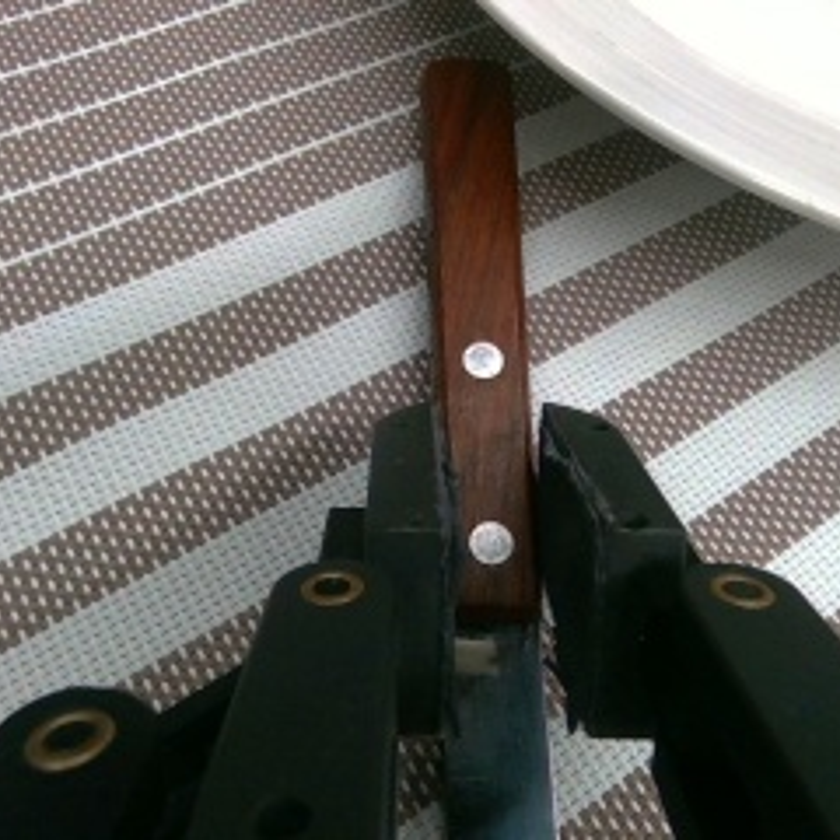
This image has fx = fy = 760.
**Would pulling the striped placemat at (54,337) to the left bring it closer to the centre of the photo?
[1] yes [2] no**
2

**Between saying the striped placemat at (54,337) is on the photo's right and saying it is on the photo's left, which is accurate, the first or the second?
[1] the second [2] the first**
1

